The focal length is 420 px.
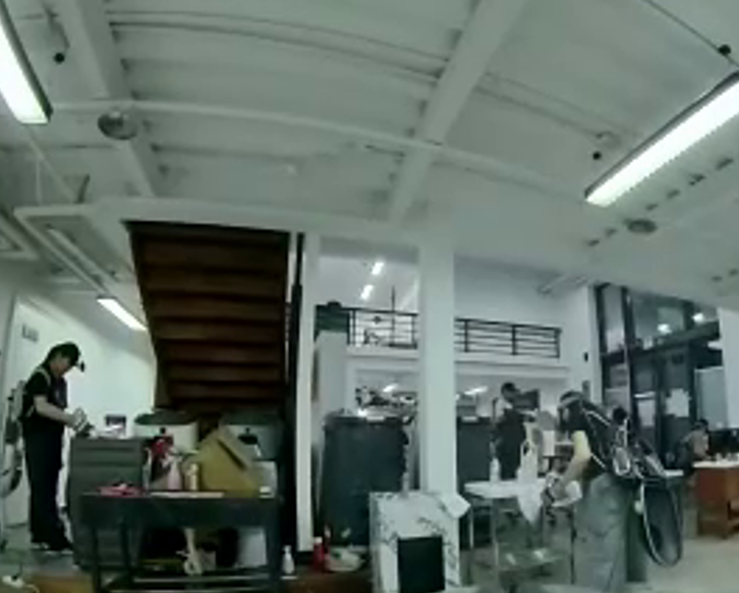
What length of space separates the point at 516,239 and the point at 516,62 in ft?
5.61

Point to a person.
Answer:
(48, 443)

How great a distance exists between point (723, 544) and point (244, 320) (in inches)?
192.80

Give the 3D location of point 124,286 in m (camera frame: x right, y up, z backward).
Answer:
(-2.548, 0.169, -4.428)

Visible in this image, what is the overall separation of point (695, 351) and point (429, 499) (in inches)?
165.38

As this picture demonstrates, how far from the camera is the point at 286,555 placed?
2365mm

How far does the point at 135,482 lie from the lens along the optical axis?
2.42 metres

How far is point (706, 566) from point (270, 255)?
4305 mm

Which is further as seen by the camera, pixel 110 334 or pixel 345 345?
pixel 110 334

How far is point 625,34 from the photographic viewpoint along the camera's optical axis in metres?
1.56

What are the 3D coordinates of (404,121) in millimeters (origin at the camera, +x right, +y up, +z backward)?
(163, 987, -2390)

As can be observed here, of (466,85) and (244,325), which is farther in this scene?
(244,325)

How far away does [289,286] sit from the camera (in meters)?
3.81

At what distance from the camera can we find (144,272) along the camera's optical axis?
350.9 centimetres

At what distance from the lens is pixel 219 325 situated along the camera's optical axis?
3.98 metres

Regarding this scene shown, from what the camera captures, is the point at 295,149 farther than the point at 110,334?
No

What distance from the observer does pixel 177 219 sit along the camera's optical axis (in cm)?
305.4

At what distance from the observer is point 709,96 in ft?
4.64
